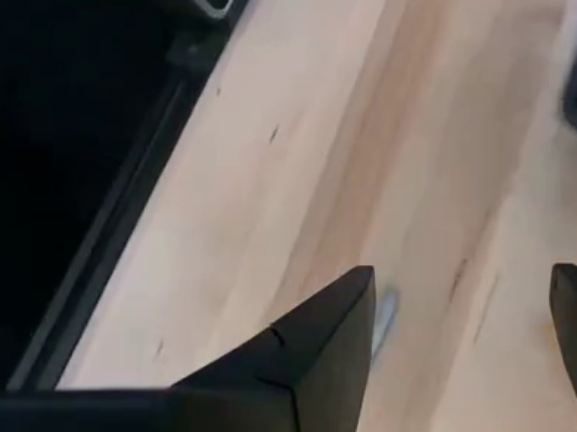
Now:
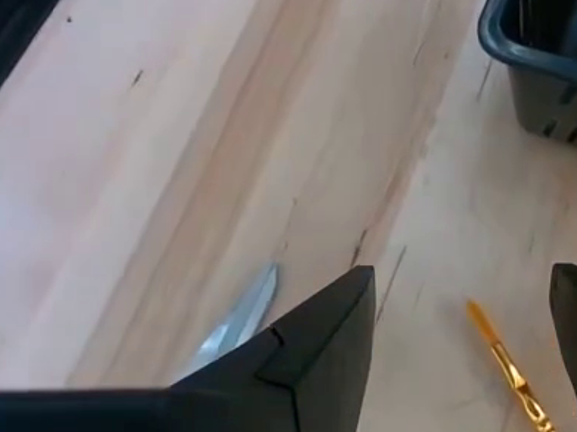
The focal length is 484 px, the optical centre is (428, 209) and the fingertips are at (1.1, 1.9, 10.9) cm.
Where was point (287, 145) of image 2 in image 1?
[396, 188]
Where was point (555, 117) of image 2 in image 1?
out of view
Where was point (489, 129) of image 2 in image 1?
[566, 166]
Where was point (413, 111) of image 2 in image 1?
[500, 153]
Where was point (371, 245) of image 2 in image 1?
[469, 273]
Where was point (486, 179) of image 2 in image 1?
[565, 211]
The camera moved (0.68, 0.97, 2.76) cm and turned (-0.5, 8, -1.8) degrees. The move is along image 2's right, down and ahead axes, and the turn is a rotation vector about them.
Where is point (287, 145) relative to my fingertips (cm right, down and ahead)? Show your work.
Match in image 1: (396, 188)
Lens distortion: small
With the camera's turn undone = (396, 188) rotated by (0.5, -8, 1.8) degrees = (328, 181)
Parallax in x = 328 - 287 = 41 px
Pixels from centre = 328 - 428 = -100 px
Depth = (focal length × move right - pixels from centre × move ahead) / parallax = (484 × 0.68 - (-100) × 2.76) / 41 = (329.12 - (-276)) / 41 = 605.12 / 41 = 14.8 cm
Right of the camera = (x - centre x) × depth / focal length = (287 - 428) × 14.8 / 484 = -4.3 cm
Down from the camera = (y - centre y) × depth / focal length = (145 - 209) × 14.8 / 484 = -2.0 cm
Offset = (right, down, depth) - fingertips = (-4.3, -2.0, 14.8) - (1.1, 1.9, 10.9) = (-5.4, -3.9, 3.9) cm
Between the fingers? no
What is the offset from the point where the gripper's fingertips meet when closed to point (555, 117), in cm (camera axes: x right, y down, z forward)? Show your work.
Match in image 1: out of view, so can't triangulate
Estimated depth ≈ 12.4 cm
Right of the camera = (x - centre x) × depth / focal length = (555 - 428) × 12.4 / 484 = 3.3 cm
Down from the camera = (y - centre y) × depth / focal length = (117 - 209) × 12.4 / 484 = -2.4 cm
Offset = (right, down, depth) - fingertips = (3.3, -2.4, 12.4) - (1.1, 1.9, 10.9) = (2.2, -4.3, 1.5) cm
Between the fingers? no
